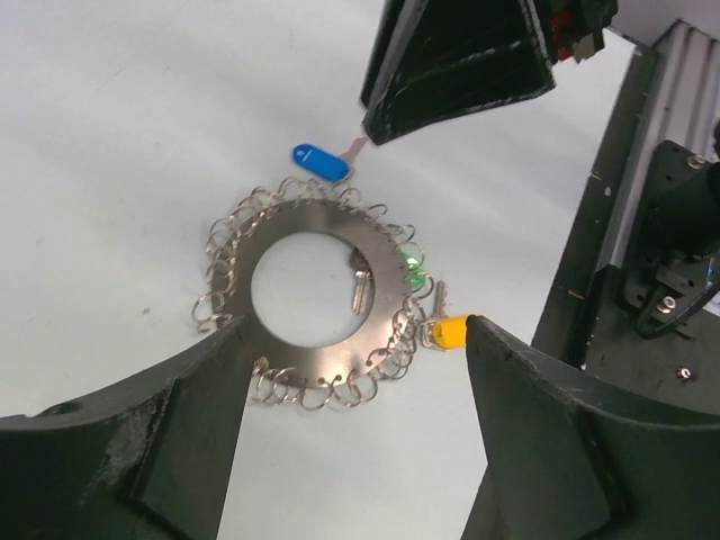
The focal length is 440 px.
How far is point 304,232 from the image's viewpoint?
33.1 cm

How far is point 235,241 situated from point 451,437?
0.664ft

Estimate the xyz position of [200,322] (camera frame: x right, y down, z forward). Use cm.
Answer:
(-10.9, 3.3, 29.2)

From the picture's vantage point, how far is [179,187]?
1.071 feet

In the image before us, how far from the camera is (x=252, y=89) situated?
374 mm

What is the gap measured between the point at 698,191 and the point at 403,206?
232 millimetres

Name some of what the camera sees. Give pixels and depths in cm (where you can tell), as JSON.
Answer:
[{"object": "green tag", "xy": [414, 268], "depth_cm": 33.3}, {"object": "keyring", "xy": [302, 223]}, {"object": "yellow tag", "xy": [450, 332], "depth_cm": 31.4}, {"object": "blue-tagged key", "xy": [321, 161], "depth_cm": 35.3}]

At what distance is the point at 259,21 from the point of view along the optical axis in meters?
0.40

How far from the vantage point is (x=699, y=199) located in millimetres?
341

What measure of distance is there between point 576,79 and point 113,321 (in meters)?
0.48

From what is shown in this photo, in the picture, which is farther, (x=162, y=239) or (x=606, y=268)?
(x=606, y=268)

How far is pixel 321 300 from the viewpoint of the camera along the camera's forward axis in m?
0.31

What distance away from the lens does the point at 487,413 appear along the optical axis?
0.12 m

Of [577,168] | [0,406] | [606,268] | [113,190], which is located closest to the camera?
[0,406]

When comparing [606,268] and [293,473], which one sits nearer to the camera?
[293,473]

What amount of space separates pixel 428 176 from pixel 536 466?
31.0 centimetres

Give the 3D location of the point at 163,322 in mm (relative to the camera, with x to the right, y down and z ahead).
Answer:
(-131, 32, 287)

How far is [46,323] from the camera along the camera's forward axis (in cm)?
27.4
